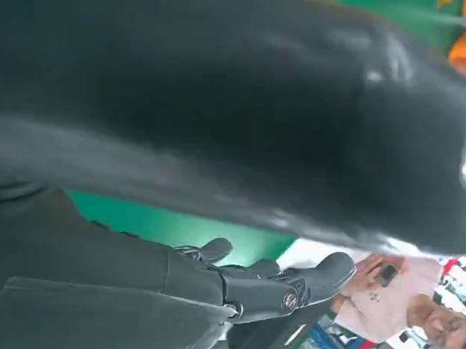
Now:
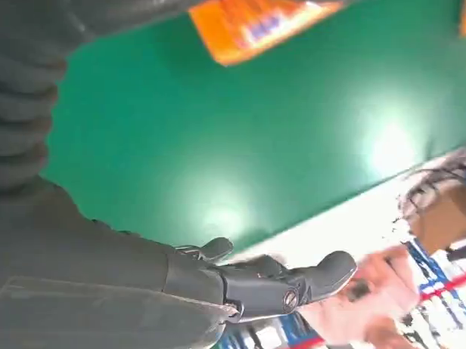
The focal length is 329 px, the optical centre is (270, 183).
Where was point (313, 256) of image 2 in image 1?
hidden
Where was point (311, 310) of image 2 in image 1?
[345, 313]
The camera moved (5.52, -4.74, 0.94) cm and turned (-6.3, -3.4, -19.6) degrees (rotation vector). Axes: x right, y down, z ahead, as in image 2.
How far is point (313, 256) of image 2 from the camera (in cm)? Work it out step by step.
Same point in image 1: hidden, so can't triangulate
Depth ~ 99.2 cm
